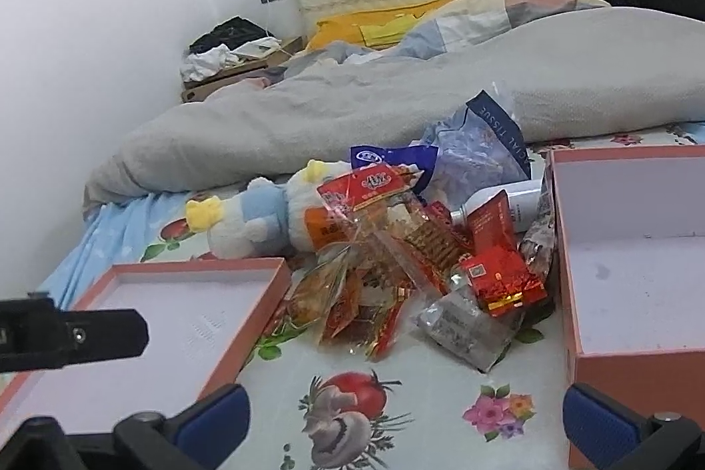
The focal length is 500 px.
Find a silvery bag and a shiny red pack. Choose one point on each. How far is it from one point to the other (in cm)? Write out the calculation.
Silvery bag: at (460, 331), depth ≈ 43.9 cm
Shiny red pack: at (500, 276), depth ≈ 47.5 cm
Difference in the image plane ≈ 6.5 cm
Depth difference = 47.5 - 43.9 = 3.6 cm
Straight-line distance = sqrt(difference in the image plane^2 + depth difference^2) = sqrt(6.5^2 + 3.6^2) = 7.4 cm
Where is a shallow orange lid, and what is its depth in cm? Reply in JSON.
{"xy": [238, 336], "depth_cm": 47.2}
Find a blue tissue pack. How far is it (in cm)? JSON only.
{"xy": [480, 144], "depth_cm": 60.3}
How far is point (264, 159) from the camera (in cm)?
81.9
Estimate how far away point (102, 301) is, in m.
0.623
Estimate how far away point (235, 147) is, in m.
0.827
